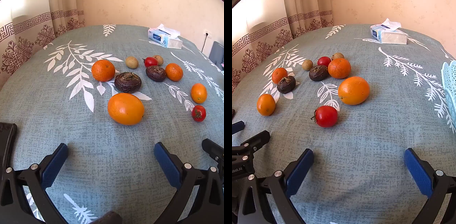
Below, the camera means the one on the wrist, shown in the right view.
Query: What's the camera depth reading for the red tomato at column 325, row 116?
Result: 11.8 cm
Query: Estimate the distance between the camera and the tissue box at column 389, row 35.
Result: 25.8 cm
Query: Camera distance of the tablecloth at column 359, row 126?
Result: 12.8 cm
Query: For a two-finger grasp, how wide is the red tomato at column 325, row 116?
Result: 2.9 cm
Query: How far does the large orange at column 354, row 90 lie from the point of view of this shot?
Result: 13.0 cm
